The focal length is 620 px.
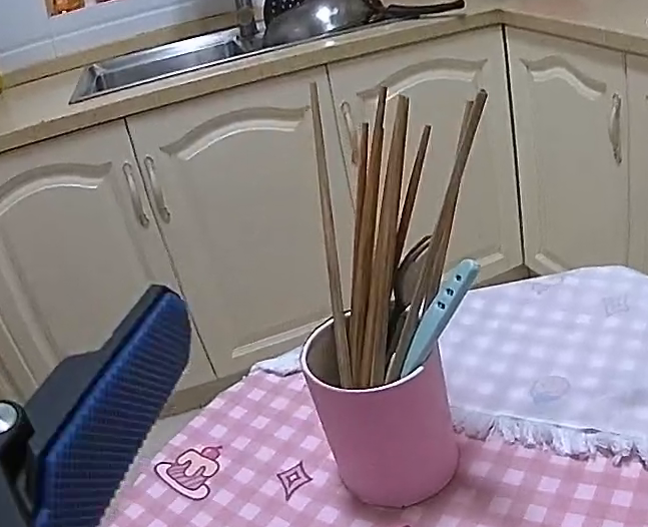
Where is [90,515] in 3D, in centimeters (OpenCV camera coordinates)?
(-3.6, 3.9, 8.4)

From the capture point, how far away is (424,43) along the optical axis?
126.5 cm

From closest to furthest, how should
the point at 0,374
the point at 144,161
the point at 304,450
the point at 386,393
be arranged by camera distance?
the point at 386,393 < the point at 304,450 < the point at 144,161 < the point at 0,374

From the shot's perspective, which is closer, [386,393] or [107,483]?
[107,483]

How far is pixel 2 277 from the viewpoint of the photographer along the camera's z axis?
1.228 metres

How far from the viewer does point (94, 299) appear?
51.81 inches

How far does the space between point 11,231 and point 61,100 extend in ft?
0.999

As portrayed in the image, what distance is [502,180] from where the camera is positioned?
4.888 feet

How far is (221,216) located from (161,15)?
2.332ft

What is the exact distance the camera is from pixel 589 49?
3.430ft

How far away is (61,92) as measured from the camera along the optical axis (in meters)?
1.333

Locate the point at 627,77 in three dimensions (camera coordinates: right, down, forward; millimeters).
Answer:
(538, -317, 970)

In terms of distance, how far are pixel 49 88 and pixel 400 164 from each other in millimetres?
1300

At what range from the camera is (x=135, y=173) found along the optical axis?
1213 millimetres

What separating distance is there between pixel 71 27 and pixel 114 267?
75.0 centimetres

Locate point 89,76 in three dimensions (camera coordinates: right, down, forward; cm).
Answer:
(-59.9, -42.8, 142.1)

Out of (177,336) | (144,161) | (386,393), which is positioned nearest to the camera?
(177,336)

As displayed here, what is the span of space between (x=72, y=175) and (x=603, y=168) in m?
1.072

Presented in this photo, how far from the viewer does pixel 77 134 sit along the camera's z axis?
114.5 centimetres

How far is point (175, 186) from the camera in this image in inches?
49.19

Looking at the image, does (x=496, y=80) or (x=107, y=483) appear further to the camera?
(x=496, y=80)

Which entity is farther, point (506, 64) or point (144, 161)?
point (506, 64)

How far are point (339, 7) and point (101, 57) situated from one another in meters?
0.720
